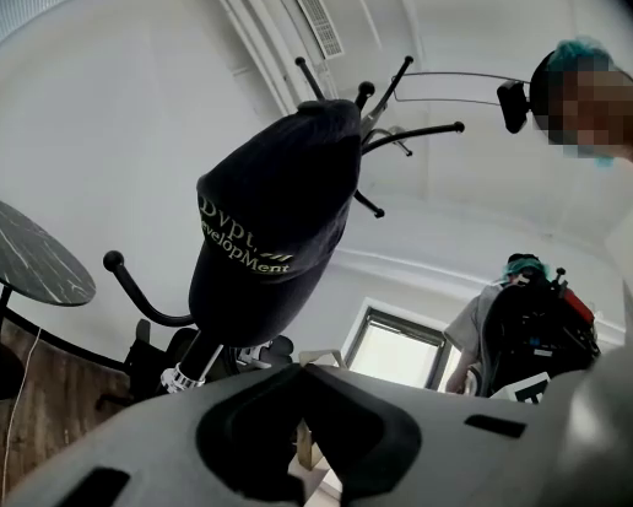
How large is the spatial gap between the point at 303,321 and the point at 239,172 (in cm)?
195.5

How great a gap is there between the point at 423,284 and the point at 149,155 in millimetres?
2400

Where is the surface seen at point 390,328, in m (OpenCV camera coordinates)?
(0.809, 0.787, 1.833)

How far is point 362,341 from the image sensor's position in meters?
1.865

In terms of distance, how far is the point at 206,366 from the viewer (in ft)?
0.513

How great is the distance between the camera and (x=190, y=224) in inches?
51.42

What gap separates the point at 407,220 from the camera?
7.385ft

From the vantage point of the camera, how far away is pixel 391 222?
2.296 m

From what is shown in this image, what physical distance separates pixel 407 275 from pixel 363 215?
45.45 inches

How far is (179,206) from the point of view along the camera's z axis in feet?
3.959

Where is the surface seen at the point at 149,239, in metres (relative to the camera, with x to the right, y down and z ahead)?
(-1.191, -0.128, 1.037)

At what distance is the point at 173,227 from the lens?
3.907 feet

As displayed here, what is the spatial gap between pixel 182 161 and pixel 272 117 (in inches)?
46.67

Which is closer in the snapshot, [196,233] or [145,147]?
[145,147]

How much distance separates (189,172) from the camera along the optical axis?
122.9 cm

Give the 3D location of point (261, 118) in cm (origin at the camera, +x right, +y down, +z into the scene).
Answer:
(-54.9, -145.7, 172.3)

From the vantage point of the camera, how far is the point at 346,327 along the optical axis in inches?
69.50

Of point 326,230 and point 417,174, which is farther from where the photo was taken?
point 417,174

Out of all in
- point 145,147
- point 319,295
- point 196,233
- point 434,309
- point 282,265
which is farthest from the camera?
point 319,295

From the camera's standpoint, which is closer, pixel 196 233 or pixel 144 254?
pixel 144 254

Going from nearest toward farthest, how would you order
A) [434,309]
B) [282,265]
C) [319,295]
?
[282,265] → [434,309] → [319,295]

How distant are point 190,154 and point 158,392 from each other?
5.435ft

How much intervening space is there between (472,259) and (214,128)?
9.236ft
